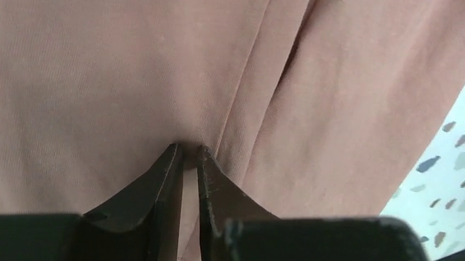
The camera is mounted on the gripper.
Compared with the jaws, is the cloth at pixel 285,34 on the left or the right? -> right
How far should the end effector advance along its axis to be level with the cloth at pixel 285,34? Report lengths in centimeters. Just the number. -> 3.9
